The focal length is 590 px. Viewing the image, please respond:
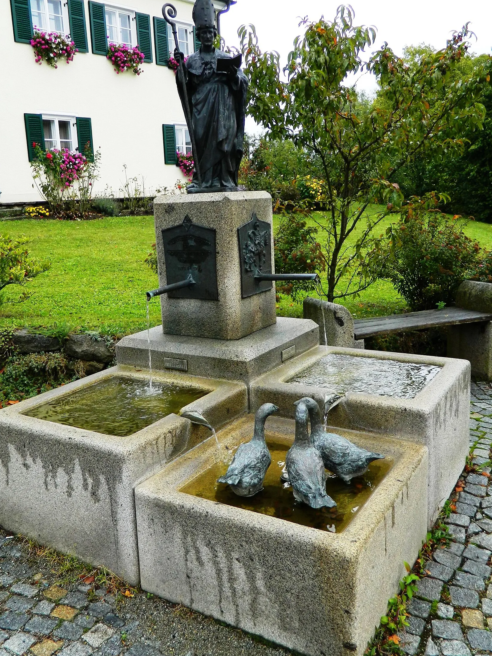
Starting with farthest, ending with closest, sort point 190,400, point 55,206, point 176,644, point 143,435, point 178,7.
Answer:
point 178,7 > point 55,206 > point 190,400 > point 143,435 > point 176,644

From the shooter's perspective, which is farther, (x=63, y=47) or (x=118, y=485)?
(x=63, y=47)

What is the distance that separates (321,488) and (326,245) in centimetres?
697

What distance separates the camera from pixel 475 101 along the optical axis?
20.8 feet

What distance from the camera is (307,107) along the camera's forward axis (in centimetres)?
632

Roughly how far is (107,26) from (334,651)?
57.3 ft

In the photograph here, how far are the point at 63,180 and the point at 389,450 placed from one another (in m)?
13.0

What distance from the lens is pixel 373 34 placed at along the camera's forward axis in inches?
232

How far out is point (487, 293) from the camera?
21.8 feet

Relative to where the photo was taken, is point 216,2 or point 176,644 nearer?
point 176,644

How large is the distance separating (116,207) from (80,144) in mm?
2088

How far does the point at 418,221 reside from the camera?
23.7 ft

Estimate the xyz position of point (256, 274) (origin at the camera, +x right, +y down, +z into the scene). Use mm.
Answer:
(81, -422, 4630)

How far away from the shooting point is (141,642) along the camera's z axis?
281 cm

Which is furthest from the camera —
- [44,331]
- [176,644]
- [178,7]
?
[178,7]

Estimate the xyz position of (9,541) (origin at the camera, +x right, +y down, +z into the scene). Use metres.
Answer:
(-1.46, 1.32, 3.67)

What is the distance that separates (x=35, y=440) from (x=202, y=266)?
5.74 ft

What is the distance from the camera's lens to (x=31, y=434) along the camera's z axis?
3470mm

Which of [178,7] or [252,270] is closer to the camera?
[252,270]

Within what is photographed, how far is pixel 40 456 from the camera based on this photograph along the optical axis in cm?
346

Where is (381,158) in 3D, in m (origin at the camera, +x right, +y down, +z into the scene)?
(1.45, -1.82, 6.27)

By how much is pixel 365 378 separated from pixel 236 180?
6.38 feet

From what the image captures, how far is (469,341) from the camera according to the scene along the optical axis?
683cm
